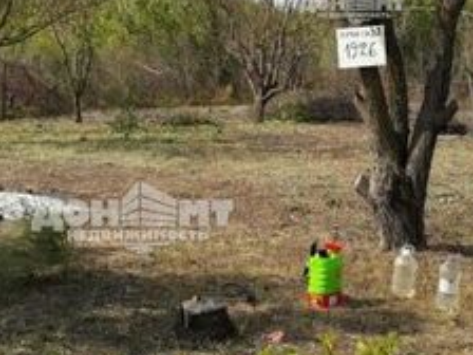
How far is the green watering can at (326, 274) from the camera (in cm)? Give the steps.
Opposite edges: (323, 241), (323, 309)
True size ≈ 33.5 cm
Apparent size = 309 − 241 = 68 px
Focal length ≈ 910 px
Distance from the camera = focal length × true size / apparent size = 910 × 33.5 / 68 = 448.3 cm
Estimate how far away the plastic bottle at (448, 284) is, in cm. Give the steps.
Opposite edges: (451, 254), (445, 312)
True size ≈ 28.5 cm
Apparent size = √((451 − 445)² + (312 − 254)²) = 58 px
Distance from the camera = focal length × true size / apparent size = 910 × 28.5 / 58 = 447.2 cm
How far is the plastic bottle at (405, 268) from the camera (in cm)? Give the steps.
Opposite edges: (407, 244), (402, 298)
True size ≈ 28.4 cm
Apparent size = √((407 − 402)² + (298 − 244)²) = 54 px
Distance from the camera = focal length × true size / apparent size = 910 × 28.4 / 54 = 478.6 cm
